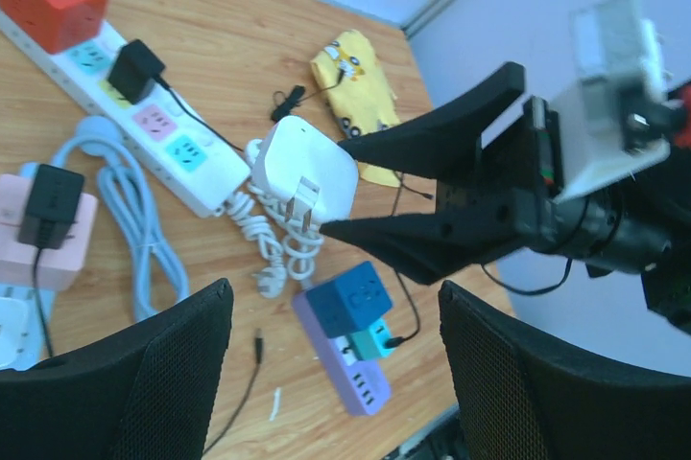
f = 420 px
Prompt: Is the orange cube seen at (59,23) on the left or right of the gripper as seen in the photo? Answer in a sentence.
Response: For the orange cube seen at (59,23), it's left.

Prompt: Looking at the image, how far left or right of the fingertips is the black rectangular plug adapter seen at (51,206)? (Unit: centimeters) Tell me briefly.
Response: Around 16.5 centimeters to the left.

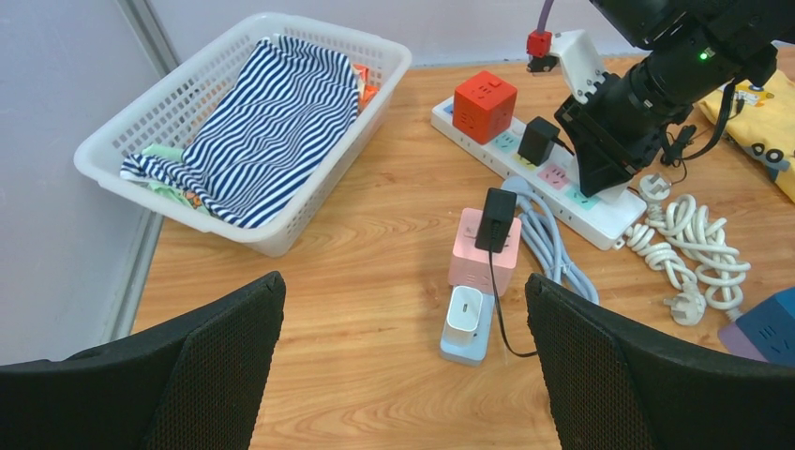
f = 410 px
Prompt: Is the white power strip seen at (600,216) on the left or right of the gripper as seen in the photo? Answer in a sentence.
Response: For the white power strip seen at (600,216), it's right.

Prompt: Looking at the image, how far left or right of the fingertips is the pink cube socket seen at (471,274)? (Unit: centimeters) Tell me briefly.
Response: Around 6.2 centimeters to the right.

